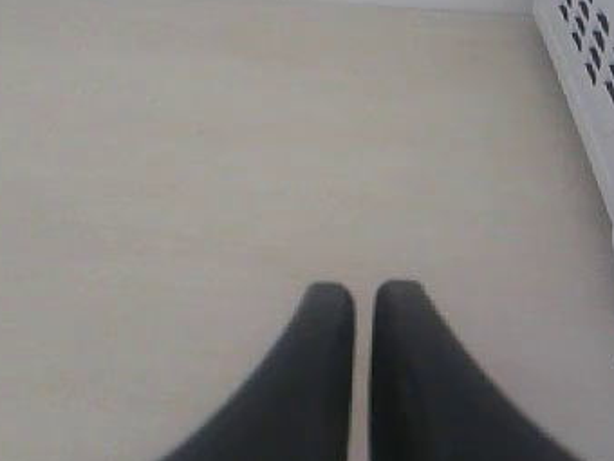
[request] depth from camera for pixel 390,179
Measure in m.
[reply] about 0.468 m
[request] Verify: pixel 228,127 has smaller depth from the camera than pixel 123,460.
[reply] no
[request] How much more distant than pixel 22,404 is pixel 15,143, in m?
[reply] about 0.139 m
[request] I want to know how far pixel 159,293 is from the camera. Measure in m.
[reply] about 0.398 m
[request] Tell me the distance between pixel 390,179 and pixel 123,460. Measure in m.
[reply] about 0.205 m
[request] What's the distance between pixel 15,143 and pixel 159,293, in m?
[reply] about 0.149 m
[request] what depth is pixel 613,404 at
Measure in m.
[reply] about 0.351 m
